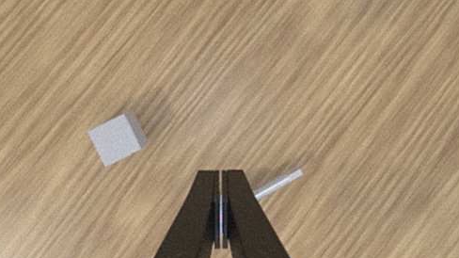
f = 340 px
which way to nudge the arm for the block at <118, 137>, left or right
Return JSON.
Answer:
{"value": "left"}
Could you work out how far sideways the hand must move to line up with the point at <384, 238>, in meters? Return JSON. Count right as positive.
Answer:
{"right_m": 0.120}
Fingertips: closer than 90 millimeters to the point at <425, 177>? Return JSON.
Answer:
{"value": false}
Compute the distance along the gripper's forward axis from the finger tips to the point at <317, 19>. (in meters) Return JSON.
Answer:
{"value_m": 0.132}
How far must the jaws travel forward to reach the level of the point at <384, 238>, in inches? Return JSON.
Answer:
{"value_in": 4.4}
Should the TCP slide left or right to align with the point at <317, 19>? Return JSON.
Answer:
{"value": "right"}
